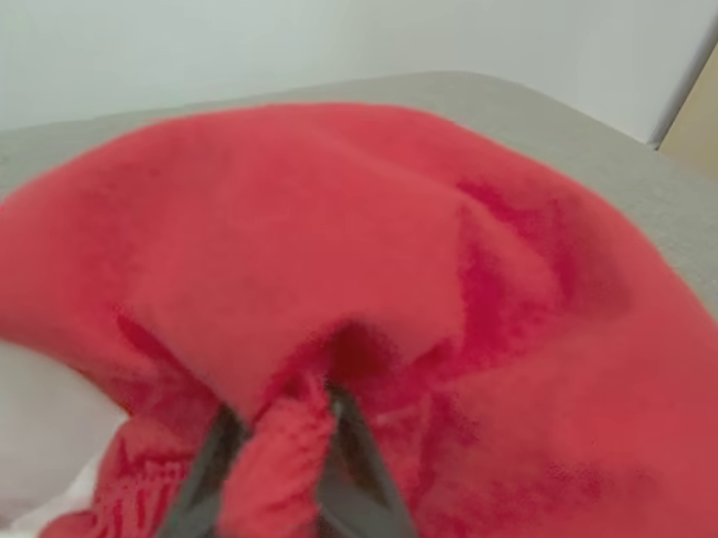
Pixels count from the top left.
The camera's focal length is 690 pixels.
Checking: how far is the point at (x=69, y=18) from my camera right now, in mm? 472mm
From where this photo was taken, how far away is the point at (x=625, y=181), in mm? 465mm
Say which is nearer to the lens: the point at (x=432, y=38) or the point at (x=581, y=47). the point at (x=432, y=38)
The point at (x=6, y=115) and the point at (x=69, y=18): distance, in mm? 79mm
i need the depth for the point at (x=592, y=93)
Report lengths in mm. 1050mm
